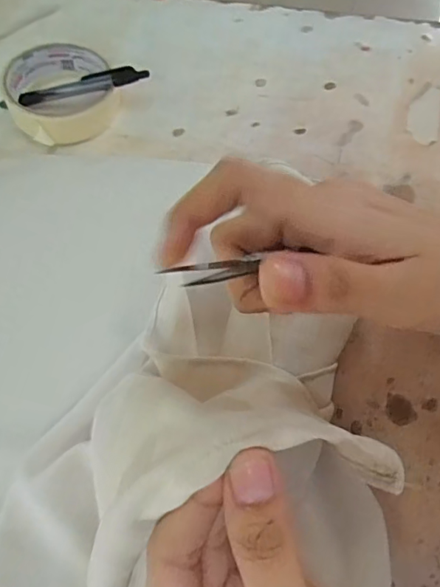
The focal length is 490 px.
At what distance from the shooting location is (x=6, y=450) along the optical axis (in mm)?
275

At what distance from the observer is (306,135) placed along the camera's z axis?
373 mm

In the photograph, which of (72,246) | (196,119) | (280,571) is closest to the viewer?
(280,571)

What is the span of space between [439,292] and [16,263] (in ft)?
0.920

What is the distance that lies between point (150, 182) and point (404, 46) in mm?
245

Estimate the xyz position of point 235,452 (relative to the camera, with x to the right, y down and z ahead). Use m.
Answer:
(0.005, 0.046, 0.142)

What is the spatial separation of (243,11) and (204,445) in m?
0.430

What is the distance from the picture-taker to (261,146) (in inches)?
14.53

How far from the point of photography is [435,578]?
228mm

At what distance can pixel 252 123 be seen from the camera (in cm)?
38.4

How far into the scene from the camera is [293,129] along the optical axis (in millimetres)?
377

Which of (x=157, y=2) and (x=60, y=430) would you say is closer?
(x=60, y=430)

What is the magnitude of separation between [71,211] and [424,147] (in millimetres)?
260

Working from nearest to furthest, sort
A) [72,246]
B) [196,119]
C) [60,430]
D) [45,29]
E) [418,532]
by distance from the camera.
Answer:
[418,532]
[60,430]
[72,246]
[196,119]
[45,29]

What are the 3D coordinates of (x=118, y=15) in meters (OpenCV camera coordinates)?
(-0.093, -0.256, 0.462)

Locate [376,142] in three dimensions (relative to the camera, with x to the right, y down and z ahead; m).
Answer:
(0.117, -0.113, 0.362)

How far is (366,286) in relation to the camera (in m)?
0.153

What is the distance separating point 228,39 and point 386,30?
5.40 inches

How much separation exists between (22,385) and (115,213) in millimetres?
130

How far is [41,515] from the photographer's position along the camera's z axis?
24.8 cm

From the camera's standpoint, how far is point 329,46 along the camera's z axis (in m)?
0.412

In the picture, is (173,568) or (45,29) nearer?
(173,568)

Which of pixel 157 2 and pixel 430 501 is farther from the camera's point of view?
pixel 157 2
